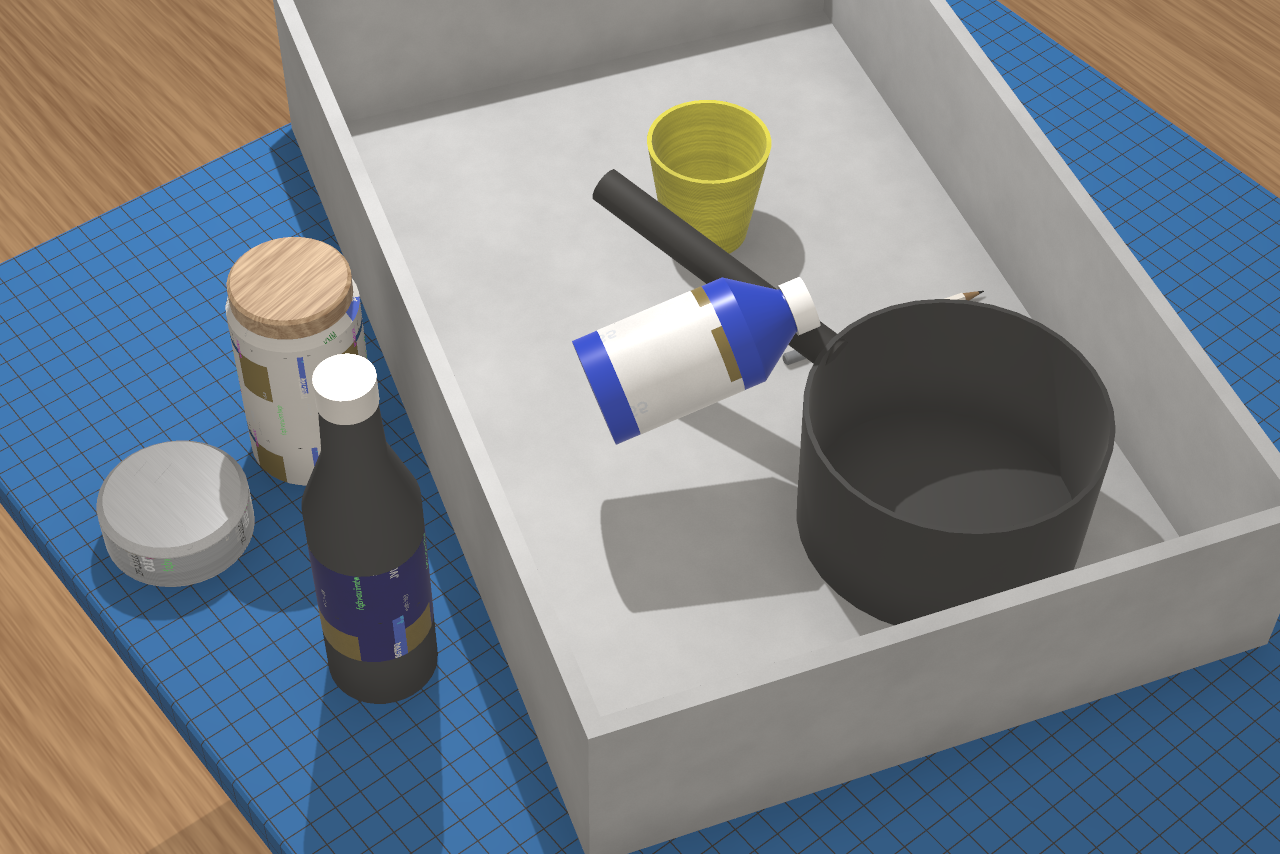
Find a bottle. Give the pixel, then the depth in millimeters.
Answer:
(367,543), 1058 millimeters

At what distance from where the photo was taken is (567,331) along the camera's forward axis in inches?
52.79

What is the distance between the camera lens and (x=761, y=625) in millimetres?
1197

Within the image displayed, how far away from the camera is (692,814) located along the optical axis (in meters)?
1.101

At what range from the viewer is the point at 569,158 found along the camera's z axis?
4.738 feet

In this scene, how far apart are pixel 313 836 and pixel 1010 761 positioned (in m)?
0.369

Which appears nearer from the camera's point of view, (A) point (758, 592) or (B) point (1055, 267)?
(A) point (758, 592)

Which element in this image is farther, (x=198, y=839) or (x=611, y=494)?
(x=198, y=839)

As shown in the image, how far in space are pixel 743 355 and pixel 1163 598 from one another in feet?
0.841

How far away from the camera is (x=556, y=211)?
141.1 centimetres

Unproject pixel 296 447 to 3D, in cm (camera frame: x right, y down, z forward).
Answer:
(-19.6, 1.2, 122.8)

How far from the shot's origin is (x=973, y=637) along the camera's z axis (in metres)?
1.072

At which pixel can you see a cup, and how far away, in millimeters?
(710, 155), 1392 millimeters

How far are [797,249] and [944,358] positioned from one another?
16.7 centimetres

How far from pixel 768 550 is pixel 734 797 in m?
0.176

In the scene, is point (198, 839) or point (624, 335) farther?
point (198, 839)

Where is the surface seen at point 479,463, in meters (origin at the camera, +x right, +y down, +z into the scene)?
(-0.083, 0.019, 1.119)

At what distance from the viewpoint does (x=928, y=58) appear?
4.585 ft

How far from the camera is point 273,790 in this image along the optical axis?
1.128m
